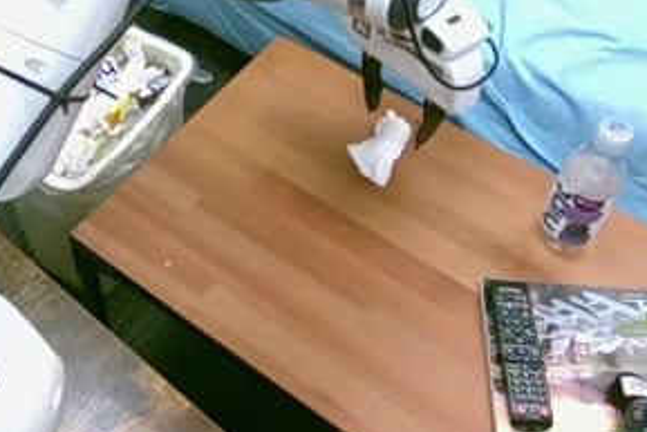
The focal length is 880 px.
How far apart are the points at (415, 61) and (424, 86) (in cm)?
3.1
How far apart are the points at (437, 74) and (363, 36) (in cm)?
12.5
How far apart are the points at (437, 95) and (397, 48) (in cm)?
7.5
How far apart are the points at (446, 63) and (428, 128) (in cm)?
12.7
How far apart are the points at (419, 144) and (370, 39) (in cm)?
14.3
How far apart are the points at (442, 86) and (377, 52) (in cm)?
10.8
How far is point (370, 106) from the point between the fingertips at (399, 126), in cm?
4.6
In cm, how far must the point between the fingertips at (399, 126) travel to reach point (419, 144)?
5.1
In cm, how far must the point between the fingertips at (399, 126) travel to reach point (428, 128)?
6.9
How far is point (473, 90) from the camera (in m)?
0.981
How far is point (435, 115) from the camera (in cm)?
104.4
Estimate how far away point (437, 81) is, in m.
0.995
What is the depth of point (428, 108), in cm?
104.0
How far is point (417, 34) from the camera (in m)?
0.967
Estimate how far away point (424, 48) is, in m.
0.977
